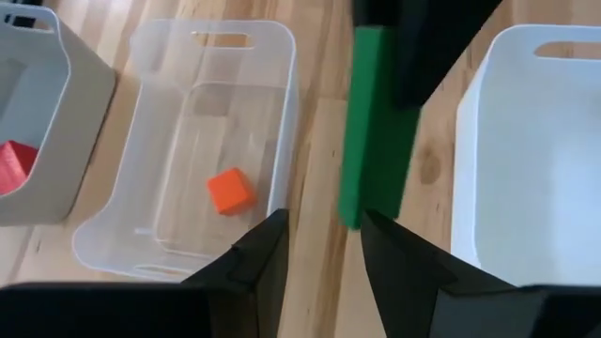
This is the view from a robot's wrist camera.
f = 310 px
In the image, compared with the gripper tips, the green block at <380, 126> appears higher.
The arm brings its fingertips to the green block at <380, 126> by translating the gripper 1.5 centimeters right, 3.6 centimeters up and 0.1 centimeters forward.
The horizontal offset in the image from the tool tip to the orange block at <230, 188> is 7.1 centimeters left.
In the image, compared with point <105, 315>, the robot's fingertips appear higher.
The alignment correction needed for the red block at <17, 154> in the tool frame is 28.8 centimeters left and 2.9 centimeters down.
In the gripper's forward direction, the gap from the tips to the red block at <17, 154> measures 18.3 centimeters.
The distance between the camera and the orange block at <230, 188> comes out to 25.3 centimeters.
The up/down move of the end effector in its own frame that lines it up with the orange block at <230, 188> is 4.4 centimeters down.
